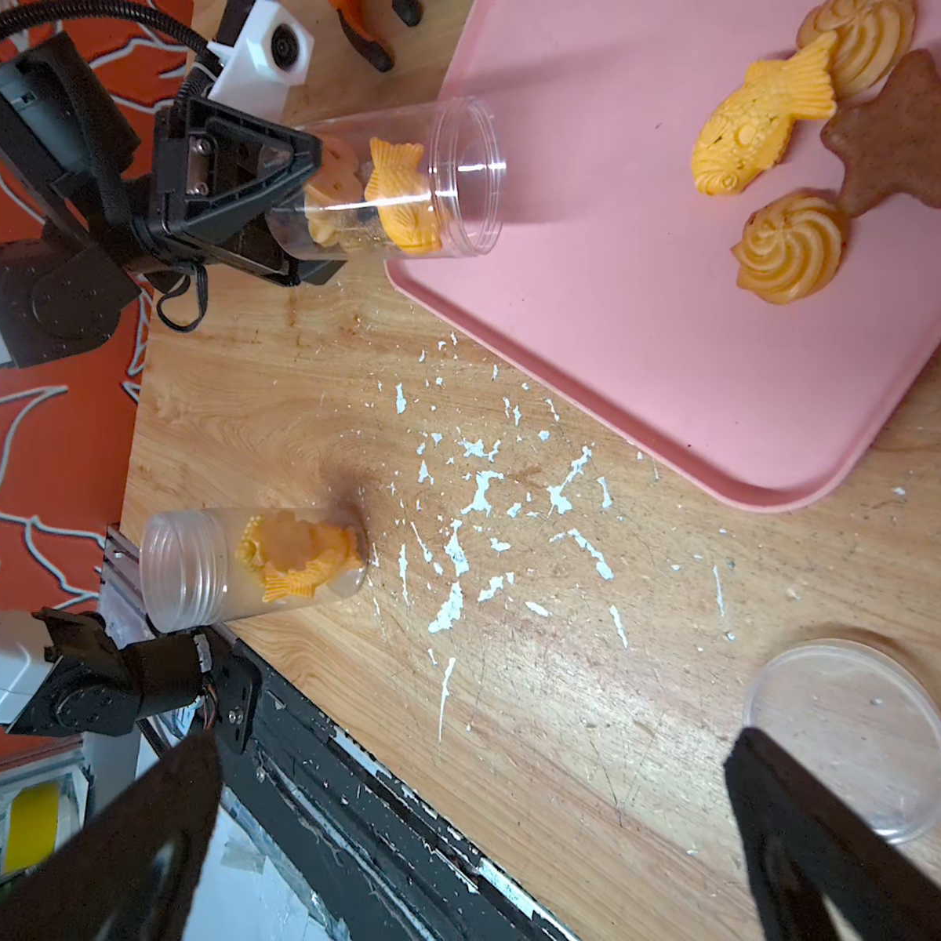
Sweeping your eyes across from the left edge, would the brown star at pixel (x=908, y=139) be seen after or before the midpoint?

After

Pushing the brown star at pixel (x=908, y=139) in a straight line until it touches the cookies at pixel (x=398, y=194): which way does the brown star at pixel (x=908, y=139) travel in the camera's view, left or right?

Left

